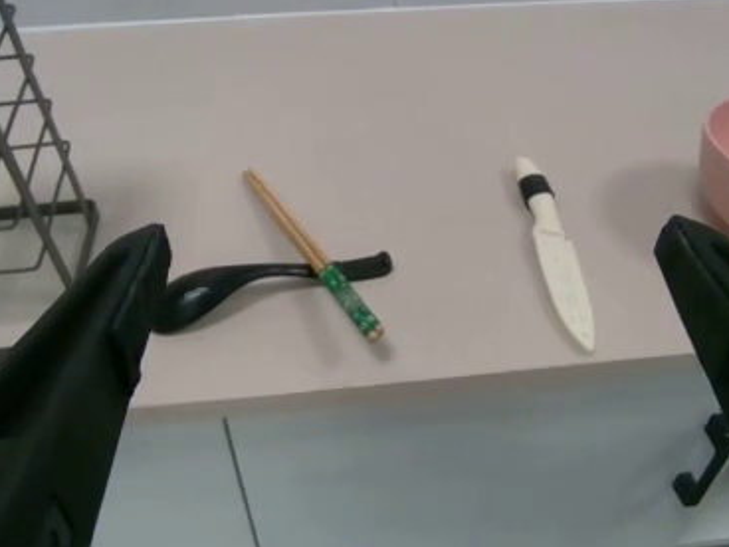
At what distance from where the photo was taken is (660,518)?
572 mm

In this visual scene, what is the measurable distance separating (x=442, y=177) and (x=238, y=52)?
33.8cm

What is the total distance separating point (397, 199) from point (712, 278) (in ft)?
1.369

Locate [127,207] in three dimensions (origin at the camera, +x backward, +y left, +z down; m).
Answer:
(-0.519, 0.188, -0.052)

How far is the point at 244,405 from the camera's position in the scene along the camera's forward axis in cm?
37.6

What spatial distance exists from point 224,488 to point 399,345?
16.9 cm

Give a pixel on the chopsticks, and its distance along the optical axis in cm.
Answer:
[312, 248], 44.5 cm

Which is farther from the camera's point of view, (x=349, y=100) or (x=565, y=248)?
(x=349, y=100)

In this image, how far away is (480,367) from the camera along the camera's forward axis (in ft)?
1.272

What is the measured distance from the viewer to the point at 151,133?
0.609m

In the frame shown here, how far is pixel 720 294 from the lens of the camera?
0.106 meters

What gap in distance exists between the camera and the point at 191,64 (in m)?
0.726

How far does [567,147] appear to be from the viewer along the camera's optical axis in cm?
58.0

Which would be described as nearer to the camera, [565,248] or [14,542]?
[14,542]

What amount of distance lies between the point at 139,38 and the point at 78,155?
27.1cm

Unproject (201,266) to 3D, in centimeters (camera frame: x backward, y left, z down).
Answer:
(-46.2, 11.5, -0.5)

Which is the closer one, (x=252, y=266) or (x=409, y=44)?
(x=252, y=266)

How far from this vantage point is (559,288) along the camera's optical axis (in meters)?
0.428
